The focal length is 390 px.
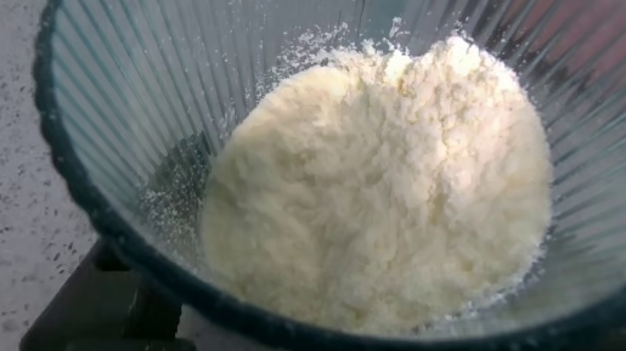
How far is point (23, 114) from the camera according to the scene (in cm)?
20.7

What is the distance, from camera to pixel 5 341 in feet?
0.50

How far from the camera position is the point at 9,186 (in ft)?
0.61

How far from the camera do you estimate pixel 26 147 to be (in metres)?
0.20

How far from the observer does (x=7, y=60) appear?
225mm

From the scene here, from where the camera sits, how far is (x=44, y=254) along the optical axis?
17.0cm

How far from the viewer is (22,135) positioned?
0.656ft

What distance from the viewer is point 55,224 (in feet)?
0.58

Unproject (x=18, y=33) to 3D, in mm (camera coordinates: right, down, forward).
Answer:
(-189, -91, 236)

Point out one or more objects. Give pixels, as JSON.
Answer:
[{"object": "cup", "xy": [135, 61]}]
